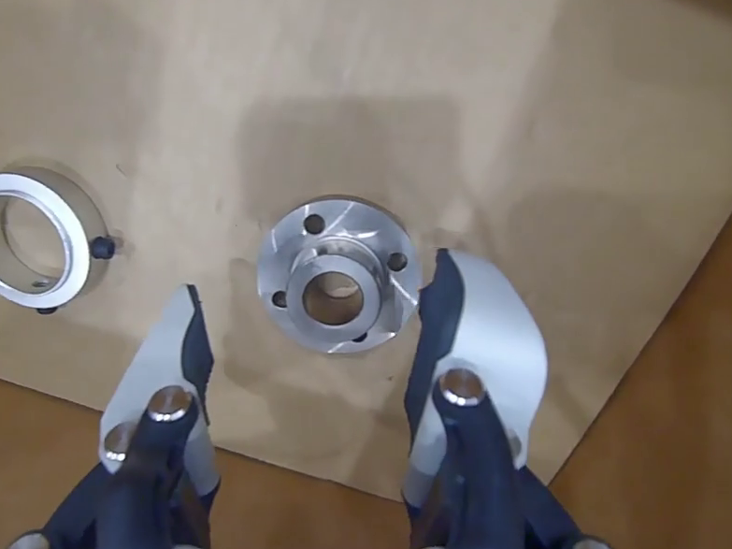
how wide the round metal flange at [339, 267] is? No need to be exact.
6 centimeters
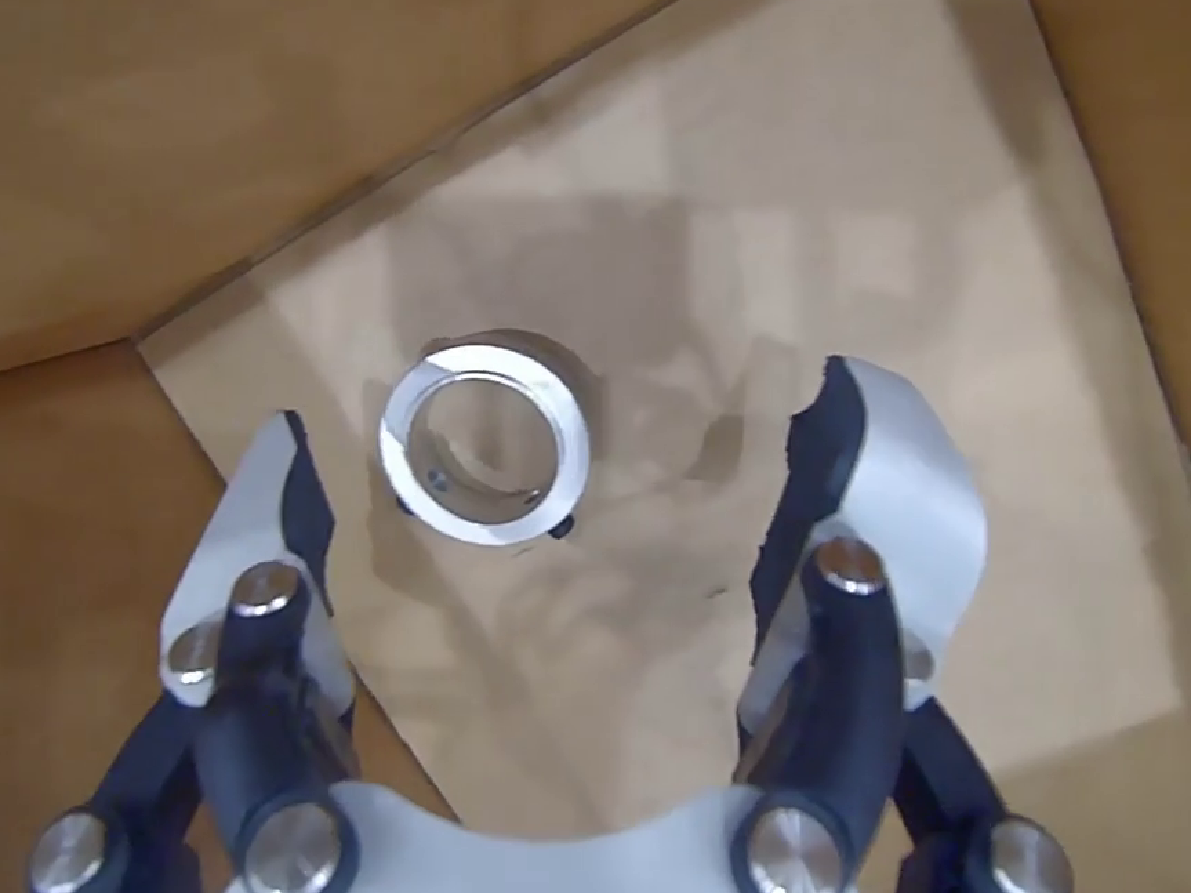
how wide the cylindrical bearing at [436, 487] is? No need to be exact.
5 centimeters
